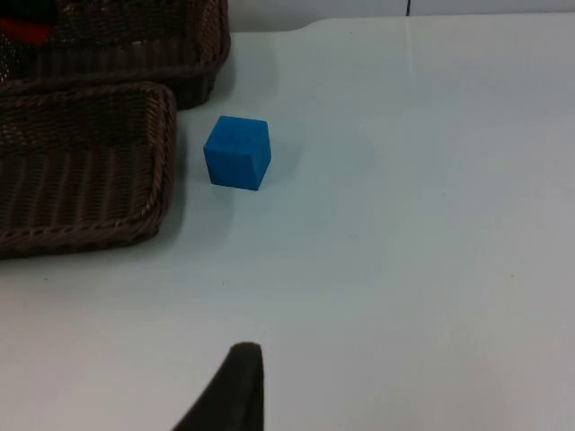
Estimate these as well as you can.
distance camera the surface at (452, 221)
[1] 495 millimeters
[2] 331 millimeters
1
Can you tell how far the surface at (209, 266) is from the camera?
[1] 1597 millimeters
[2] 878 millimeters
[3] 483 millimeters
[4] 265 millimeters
3
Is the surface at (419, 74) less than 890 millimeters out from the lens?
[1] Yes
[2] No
1
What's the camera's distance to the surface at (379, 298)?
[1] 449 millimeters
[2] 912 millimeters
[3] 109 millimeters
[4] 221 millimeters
1
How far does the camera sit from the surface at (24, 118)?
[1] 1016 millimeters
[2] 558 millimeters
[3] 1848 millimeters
2
